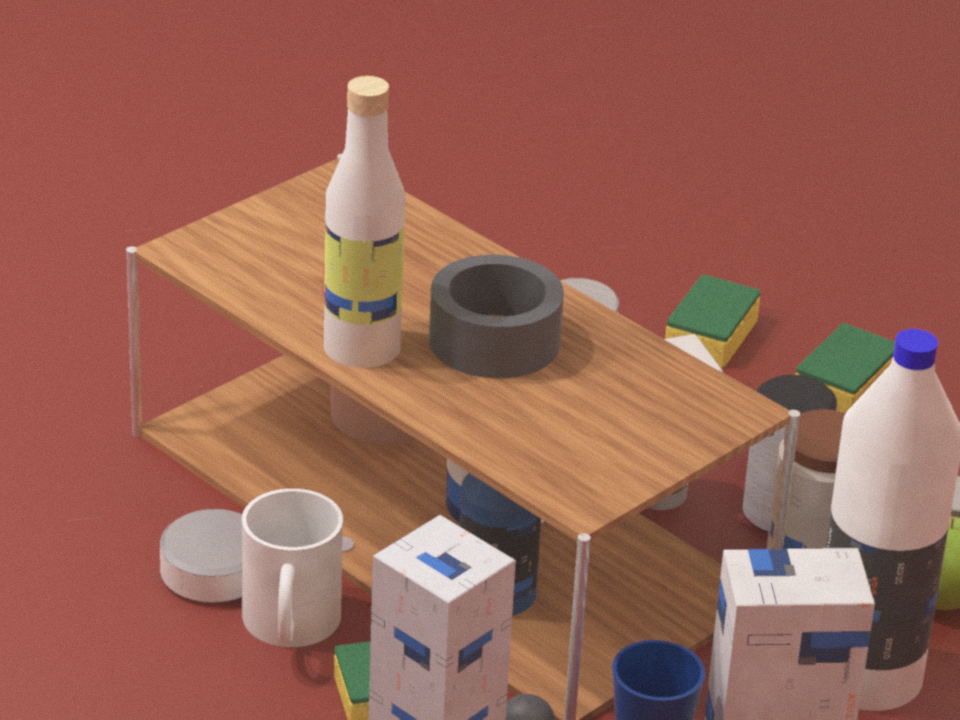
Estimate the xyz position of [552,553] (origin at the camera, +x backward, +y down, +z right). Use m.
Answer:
(-2.336, 0.157, 0.059)

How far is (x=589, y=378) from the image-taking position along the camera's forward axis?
223.0 cm

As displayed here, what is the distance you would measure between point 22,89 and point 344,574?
2.820ft

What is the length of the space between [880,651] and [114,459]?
67.6 centimetres

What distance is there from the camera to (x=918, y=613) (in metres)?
2.160

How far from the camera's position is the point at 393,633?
202.3 cm

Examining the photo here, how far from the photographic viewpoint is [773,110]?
297.8 cm

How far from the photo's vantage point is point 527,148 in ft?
9.489

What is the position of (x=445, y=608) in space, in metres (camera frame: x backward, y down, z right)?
(-1.969, 0.170, -0.024)

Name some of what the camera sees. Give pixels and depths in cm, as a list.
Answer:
- sponge (716, 316): 258.8 cm

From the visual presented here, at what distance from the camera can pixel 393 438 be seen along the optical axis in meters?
2.448

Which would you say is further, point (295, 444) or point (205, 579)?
point (295, 444)

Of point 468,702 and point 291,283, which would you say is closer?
point 468,702

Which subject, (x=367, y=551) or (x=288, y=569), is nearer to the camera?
(x=288, y=569)

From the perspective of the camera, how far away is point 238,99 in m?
2.950

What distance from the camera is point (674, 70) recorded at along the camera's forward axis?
3041 millimetres

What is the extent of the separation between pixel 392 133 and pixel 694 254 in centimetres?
36.0

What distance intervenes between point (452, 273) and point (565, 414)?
0.155 m
